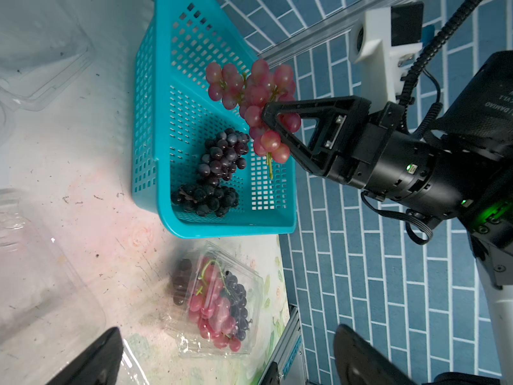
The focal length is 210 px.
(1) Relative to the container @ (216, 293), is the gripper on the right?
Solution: Yep
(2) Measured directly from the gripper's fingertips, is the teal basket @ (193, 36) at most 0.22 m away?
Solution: Nope
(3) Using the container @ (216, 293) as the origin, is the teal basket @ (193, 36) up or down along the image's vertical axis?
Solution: Up
